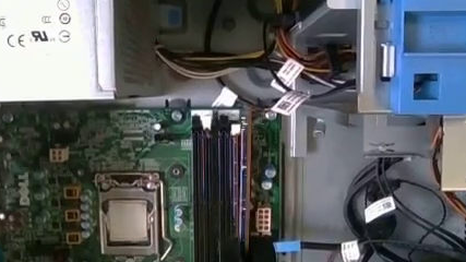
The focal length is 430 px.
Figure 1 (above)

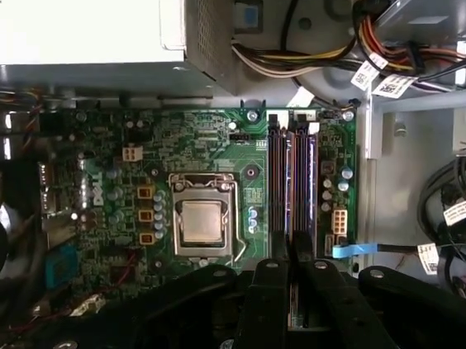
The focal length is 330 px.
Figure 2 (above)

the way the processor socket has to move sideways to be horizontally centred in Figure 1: right.
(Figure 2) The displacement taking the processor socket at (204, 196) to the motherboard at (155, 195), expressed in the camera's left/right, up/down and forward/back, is 3.8 cm to the left, 0.1 cm up and 0.2 cm back.
